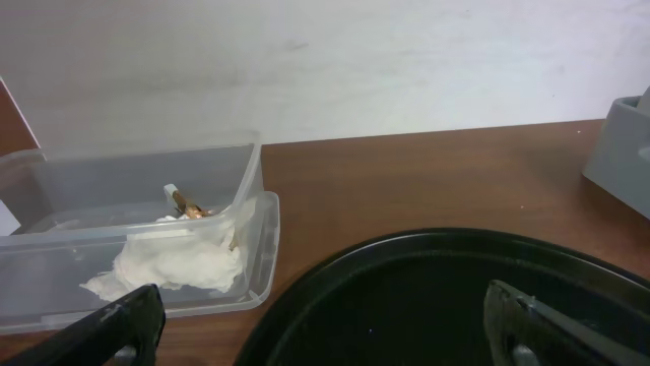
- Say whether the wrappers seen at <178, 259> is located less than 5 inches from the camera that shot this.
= No.
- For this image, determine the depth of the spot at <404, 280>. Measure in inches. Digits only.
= 12.3
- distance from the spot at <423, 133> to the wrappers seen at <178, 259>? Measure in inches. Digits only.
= 18.6
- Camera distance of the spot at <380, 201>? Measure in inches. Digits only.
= 17.1
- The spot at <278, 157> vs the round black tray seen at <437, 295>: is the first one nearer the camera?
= No.
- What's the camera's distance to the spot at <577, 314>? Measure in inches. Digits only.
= 10.5
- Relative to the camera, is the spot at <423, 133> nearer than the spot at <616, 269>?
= No.
